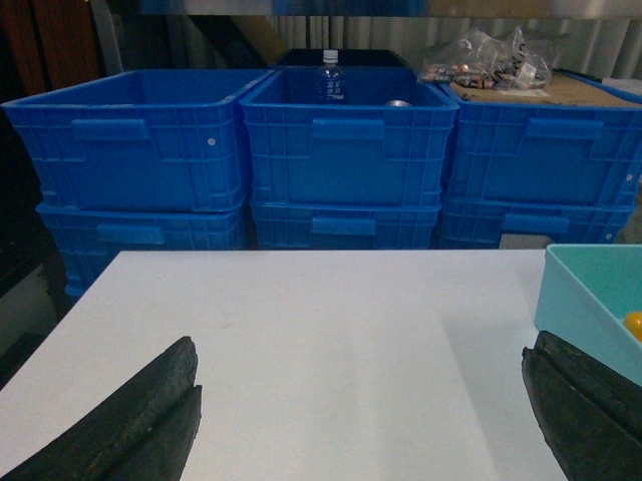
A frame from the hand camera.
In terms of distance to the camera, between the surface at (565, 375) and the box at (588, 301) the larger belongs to the box at (588, 301).
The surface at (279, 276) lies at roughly 22.5in from the camera.
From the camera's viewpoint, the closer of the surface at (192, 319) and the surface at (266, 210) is the surface at (192, 319).
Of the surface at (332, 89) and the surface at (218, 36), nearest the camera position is the surface at (332, 89).
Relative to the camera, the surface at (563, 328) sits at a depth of 16.2in.
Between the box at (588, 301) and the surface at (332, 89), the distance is 26.5in.
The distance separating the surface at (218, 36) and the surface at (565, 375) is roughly 57.9in.
